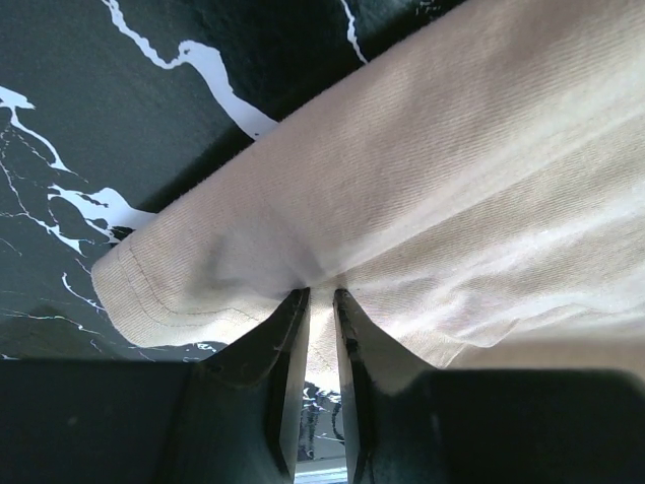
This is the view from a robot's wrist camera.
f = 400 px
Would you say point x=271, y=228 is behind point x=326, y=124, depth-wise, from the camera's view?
Yes.
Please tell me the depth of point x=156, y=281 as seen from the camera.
4.9 inches.
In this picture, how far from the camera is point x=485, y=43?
3.2 inches.
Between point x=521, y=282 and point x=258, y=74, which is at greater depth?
Point x=521, y=282.
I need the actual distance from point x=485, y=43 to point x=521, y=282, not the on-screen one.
3.6 inches.
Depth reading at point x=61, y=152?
3.8 inches.
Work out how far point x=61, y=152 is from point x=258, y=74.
2.2 inches.
